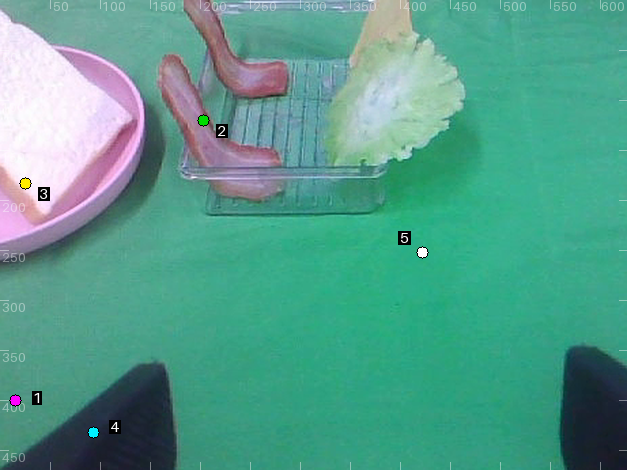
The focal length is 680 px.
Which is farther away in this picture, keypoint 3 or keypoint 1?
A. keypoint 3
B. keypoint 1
A

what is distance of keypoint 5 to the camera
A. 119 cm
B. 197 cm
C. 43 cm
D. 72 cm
C

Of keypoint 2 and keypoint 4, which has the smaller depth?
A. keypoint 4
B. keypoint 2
A

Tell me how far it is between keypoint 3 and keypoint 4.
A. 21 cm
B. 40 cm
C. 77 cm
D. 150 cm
B

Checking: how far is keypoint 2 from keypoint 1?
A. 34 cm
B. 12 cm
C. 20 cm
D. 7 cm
C

